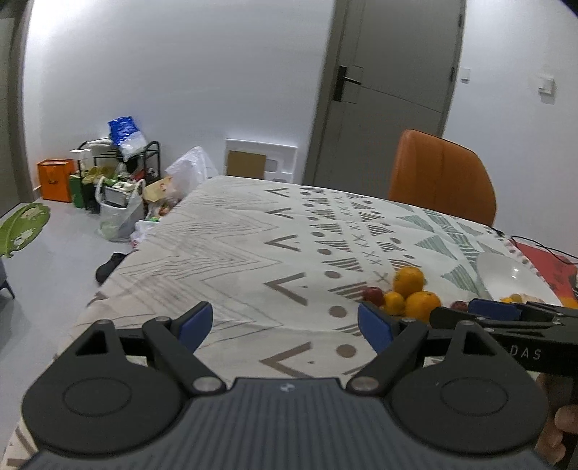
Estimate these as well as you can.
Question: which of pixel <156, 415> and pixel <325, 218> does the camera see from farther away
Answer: Pixel <325, 218>.

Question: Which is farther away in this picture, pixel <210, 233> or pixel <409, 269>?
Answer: Pixel <210, 233>.

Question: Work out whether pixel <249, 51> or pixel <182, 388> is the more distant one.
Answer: Pixel <249, 51>.

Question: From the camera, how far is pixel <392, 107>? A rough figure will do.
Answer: 1.47 meters.

